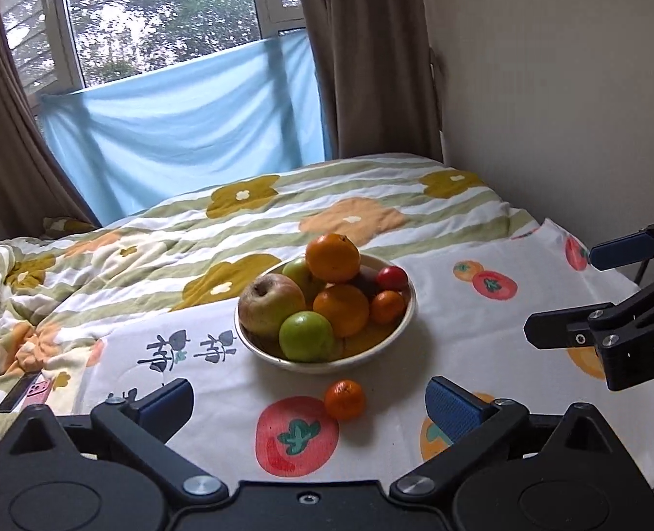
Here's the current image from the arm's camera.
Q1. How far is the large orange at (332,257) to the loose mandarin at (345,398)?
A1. 15.0 centimetres

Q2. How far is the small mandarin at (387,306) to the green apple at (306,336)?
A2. 9.5 centimetres

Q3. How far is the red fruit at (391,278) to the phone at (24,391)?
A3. 87.6 centimetres

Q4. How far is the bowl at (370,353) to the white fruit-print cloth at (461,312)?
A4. 14.3 centimetres

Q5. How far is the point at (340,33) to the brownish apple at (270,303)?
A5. 135.5 centimetres

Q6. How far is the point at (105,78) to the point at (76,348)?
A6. 128.2 centimetres

